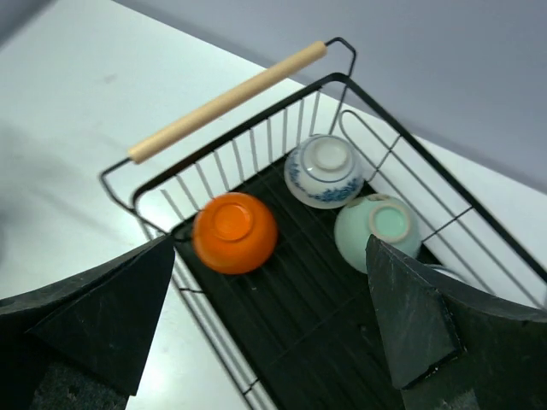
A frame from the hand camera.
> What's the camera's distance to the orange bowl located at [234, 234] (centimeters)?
It's about 42.4 cm away.
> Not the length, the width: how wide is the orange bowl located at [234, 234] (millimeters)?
Around 112 mm across.
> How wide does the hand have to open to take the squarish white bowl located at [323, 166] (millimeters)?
I'd say 112 mm.
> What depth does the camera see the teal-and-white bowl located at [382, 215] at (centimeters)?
The depth is 42.8 cm.
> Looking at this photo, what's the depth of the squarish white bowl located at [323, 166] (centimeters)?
Looks like 45.5 cm.
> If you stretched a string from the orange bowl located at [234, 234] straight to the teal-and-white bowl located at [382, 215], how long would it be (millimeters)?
Approximately 189 mm.
